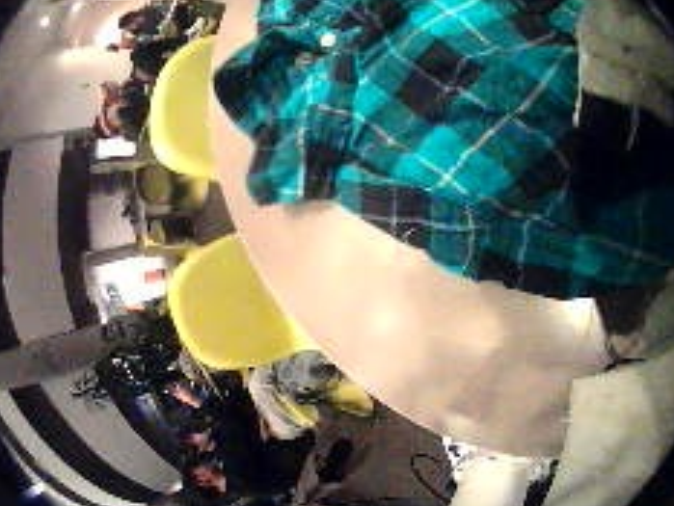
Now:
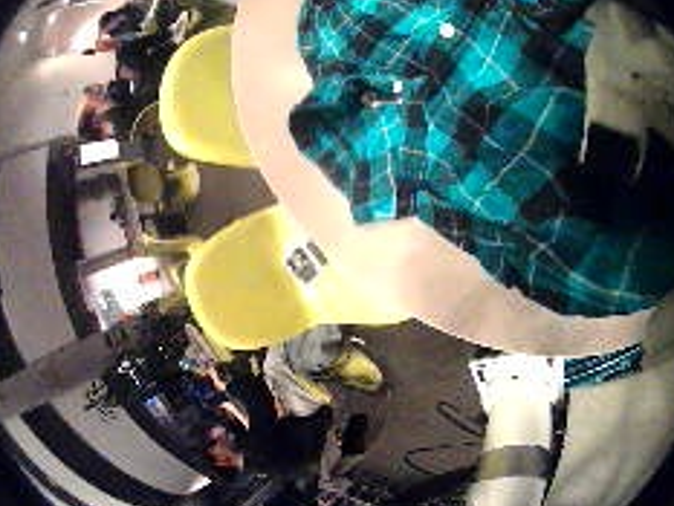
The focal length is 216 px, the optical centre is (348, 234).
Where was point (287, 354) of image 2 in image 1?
[275, 374]
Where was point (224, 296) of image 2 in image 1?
[205, 311]
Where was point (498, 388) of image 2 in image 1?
[473, 465]
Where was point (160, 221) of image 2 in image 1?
[167, 222]
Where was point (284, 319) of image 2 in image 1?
[264, 342]
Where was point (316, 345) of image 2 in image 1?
[304, 369]
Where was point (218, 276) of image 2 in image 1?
[202, 289]
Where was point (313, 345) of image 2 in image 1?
[301, 368]
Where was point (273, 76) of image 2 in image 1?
hidden
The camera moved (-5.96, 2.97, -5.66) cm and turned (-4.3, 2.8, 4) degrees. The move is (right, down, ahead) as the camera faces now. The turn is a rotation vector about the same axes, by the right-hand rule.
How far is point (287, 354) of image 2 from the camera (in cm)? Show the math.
Match in image 1: (275, 374)
Lens distortion: too large to triangulate
Depth by eye: about 124.4 cm
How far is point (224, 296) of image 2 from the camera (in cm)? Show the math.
Match in image 1: (205, 311)
Lens distortion: too large to triangulate
Depth by eye: about 66.5 cm
